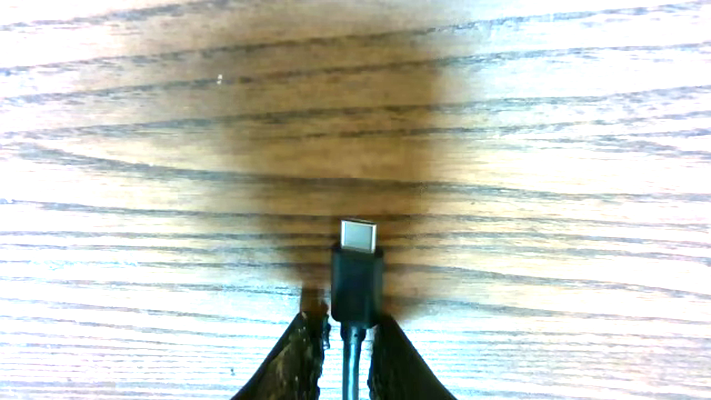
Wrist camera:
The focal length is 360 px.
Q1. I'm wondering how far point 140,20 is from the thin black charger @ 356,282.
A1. 73 millimeters

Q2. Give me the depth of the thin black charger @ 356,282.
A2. The depth is 87 millimeters.

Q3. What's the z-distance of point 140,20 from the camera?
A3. Close to 73 millimeters.

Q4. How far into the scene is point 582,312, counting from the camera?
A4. I'd estimate 94 millimeters.

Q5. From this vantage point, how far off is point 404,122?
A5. Depth: 78 millimeters.

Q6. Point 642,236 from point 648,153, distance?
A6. Around 21 millimeters.

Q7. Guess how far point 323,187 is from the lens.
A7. Its depth is about 84 millimeters.

